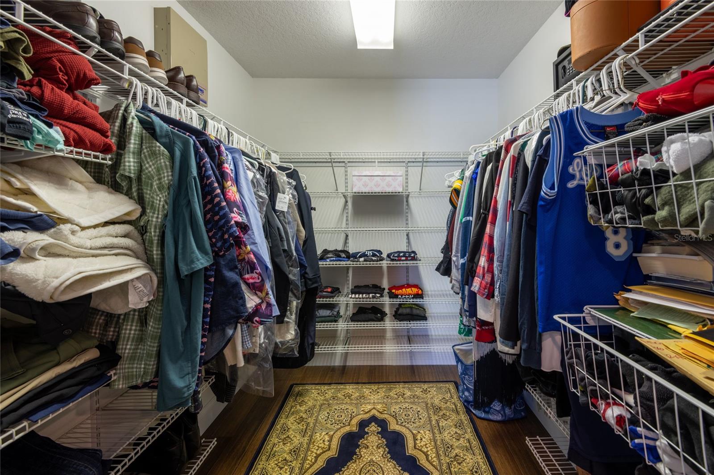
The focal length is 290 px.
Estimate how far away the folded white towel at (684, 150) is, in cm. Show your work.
Edge pixels: (661, 151), (713, 151)
Real span ≈ 10.7 cm
Span in the image = 713 − 661 = 52 px
Distance from the camera = focal length × real span ÷ span in the image = 290 × 10.7 ÷ 52 = 59.7 cm
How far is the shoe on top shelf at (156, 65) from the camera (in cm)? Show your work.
Edge pixels: (150, 50), (161, 83)
Real span ≈ 15.3 cm
Span in the image = √((161 − 150)² + (83 − 50)²) = 35 px
Distance from the camera = focal length × real span ÷ span in the image = 290 × 15.3 ÷ 35 = 126.8 cm
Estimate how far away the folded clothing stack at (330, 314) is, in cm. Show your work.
Edge pixels: (315, 314), (340, 314)
Real span ≈ 21.5 cm
Span in the image = 340 − 315 = 25 px
Distance from the camera = focal length × real span ÷ span in the image = 290 × 21.5 ÷ 25 = 249.4 cm
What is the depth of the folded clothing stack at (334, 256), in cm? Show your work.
Edge pixels: (319, 255), (350, 255)
Real span ≈ 27.4 cm
Span in the image = 350 − 319 = 31 px
Distance from the camera = focal length × real span ÷ span in the image = 290 × 27.4 ÷ 31 = 256.3 cm
